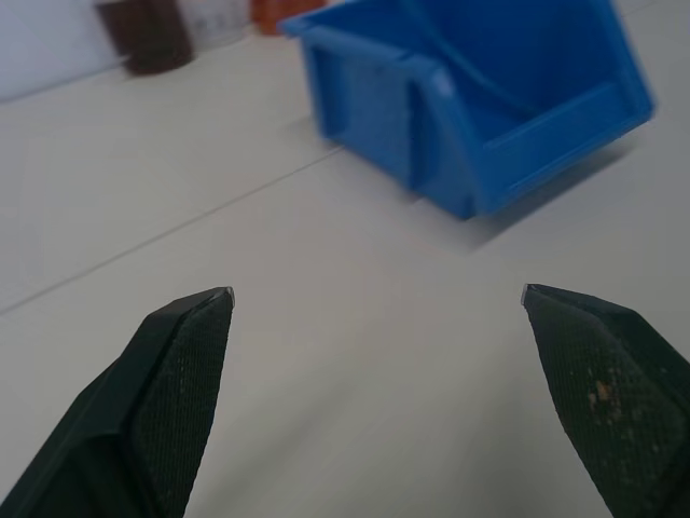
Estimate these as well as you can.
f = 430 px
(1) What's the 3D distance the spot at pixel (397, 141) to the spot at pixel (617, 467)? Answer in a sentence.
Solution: The vector from the spot at pixel (397, 141) to the spot at pixel (617, 467) has a length of 20.2 centimetres.
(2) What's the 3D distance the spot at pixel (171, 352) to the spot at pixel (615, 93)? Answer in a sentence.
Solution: The vector from the spot at pixel (171, 352) to the spot at pixel (615, 93) has a length of 27.3 centimetres.
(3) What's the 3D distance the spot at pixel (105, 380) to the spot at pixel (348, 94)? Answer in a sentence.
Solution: The vector from the spot at pixel (105, 380) to the spot at pixel (348, 94) has a length of 24.1 centimetres.
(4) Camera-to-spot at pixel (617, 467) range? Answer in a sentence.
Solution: The z-distance from the camera to the spot at pixel (617, 467) is 6.8 centimetres.
